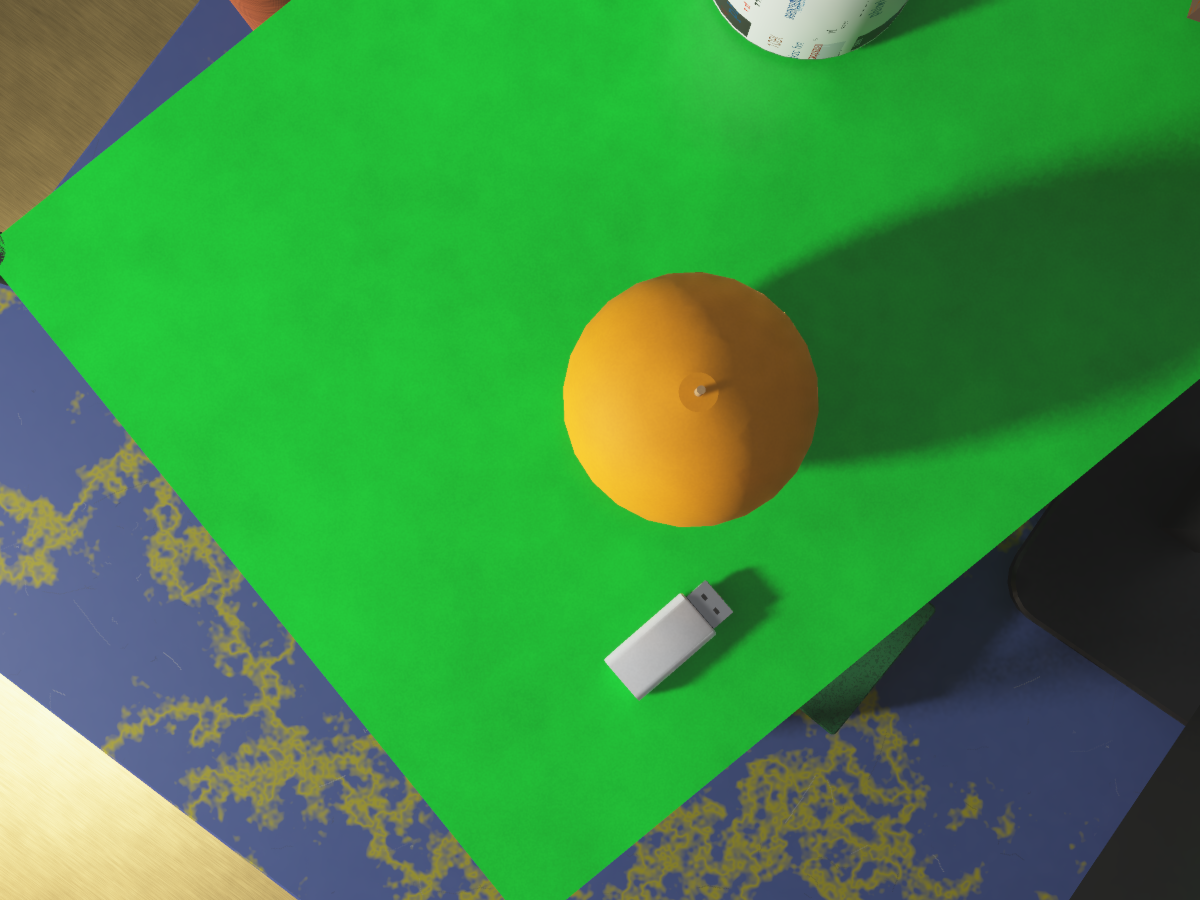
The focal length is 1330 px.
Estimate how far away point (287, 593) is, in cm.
45.4
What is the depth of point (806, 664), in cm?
45.3
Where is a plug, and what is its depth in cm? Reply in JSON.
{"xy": [668, 639], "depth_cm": 44.6}
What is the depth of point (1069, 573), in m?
0.74
